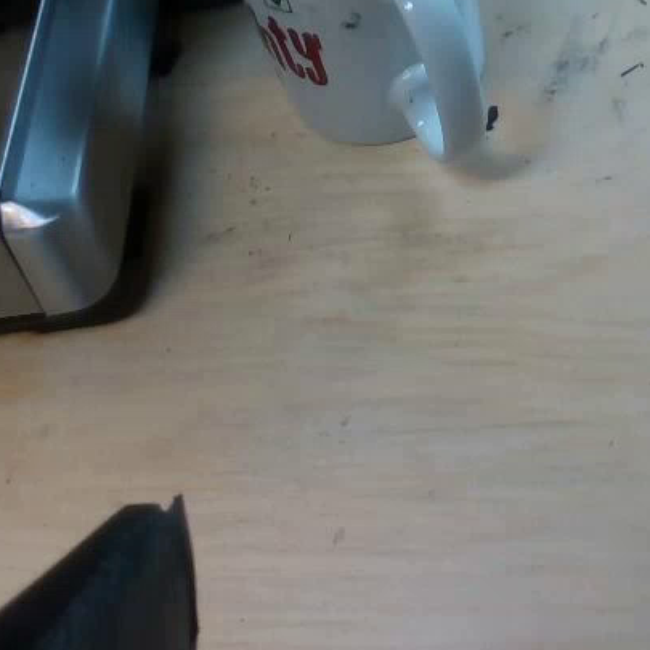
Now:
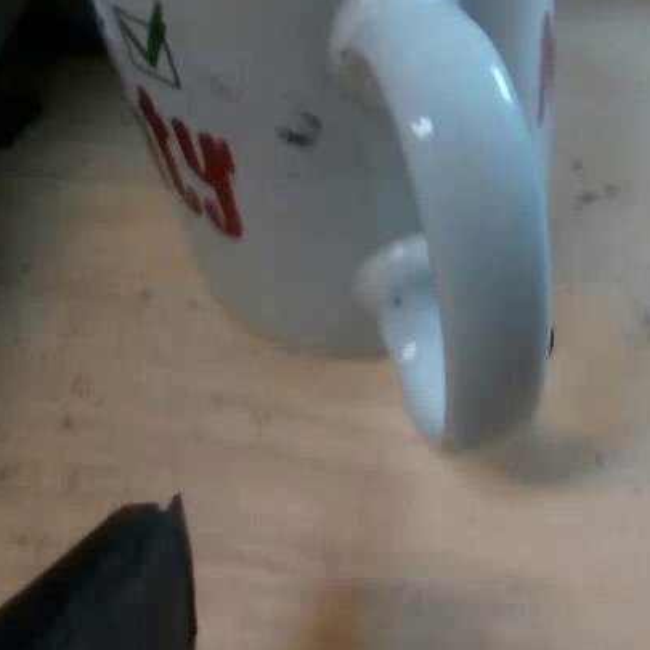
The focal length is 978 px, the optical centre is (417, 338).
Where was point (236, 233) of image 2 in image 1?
[324, 82]
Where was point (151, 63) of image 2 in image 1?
[277, 3]
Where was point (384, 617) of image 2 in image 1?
[433, 252]
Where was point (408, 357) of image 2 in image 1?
[421, 125]
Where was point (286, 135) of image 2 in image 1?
[345, 24]
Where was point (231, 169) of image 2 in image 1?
[320, 48]
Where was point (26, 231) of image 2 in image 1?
[198, 115]
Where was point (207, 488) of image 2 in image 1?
[334, 217]
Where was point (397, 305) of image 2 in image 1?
[411, 102]
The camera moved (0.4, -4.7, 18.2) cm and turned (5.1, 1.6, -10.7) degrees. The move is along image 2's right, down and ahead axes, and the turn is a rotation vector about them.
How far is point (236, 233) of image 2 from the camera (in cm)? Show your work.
Same point in image 1: (324, 82)
Lens distortion: small
With the camera's turn undone = (324, 82) rotated by (-5.1, -1.6, 10.7) degrees = (339, 157)
Disparity in x = 339 - 236 = 103 px
Pixels from centre = 339 - 417 = -78 px
Depth = (focal length * move right - pixels from centre * move ahead) / disparity = (978 * 0.4 - (-78) * 18.2) / 103 = (391.2 - (-1419.6)) / 103 = 1810.8 / 103 = 17.6 cm
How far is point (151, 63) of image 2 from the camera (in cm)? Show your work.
Same point in image 1: (277, 3)
Lens distortion: small
With the camera's turn undone = (277, 3) rotated by (-5.1, -1.6, 10.7) degrees = (309, 74)
Disparity in x = 309 - 151 = 158 px
Pixels from centre = 309 - 417 = -108 px
Depth = (focal length * move right - pixels from centre * move ahead) / disparity = (978 * 0.4 - (-108) * 18.2) / 158 = (391.2 - (-1965.6)) / 158 = 2356.8 / 158 = 14.9 cm
